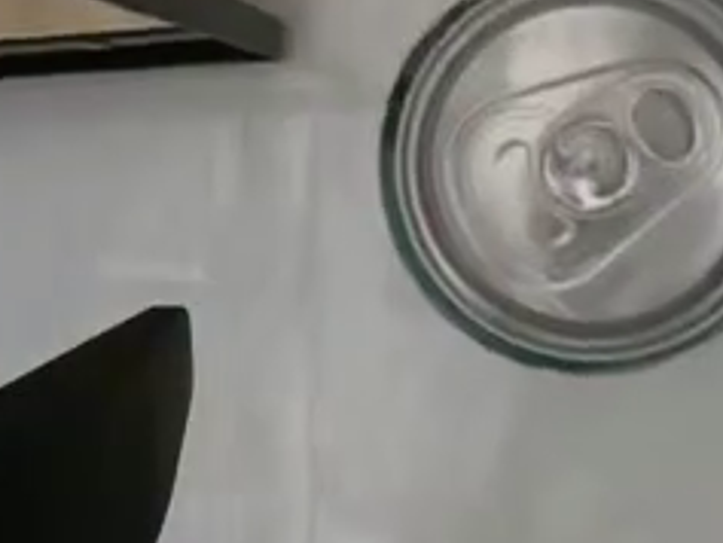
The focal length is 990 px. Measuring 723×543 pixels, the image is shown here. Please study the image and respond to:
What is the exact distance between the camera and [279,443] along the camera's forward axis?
274 millimetres

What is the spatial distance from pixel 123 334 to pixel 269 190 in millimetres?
170

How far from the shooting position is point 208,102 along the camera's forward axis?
0.875ft

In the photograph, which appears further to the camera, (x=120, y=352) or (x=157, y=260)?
(x=157, y=260)

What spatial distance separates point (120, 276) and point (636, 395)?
142mm

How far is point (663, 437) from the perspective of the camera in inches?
9.97

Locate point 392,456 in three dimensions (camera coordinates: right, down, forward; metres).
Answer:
(0.008, 0.048, 0.268)

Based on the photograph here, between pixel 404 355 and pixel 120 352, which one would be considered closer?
pixel 120 352

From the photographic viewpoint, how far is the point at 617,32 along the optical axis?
24.4cm

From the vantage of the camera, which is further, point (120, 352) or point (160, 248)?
point (160, 248)

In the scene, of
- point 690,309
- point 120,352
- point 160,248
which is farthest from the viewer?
point 160,248

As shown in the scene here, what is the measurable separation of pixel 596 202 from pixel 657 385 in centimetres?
4.9

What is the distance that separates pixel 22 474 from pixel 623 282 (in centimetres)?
20.0

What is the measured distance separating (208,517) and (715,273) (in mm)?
150

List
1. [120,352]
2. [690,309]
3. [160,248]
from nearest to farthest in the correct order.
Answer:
1. [120,352]
2. [690,309]
3. [160,248]

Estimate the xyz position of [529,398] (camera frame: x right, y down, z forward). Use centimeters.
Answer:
(4.4, 3.2, 25.9)

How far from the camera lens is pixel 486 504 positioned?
0.264m

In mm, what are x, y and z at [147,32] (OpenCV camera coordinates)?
(-49, -55, 225)

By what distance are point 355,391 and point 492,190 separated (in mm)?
65

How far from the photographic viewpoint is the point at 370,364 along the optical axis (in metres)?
0.266

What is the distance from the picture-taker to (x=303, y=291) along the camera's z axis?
26.7 centimetres

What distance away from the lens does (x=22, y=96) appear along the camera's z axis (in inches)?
10.91

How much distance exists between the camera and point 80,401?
0.083m
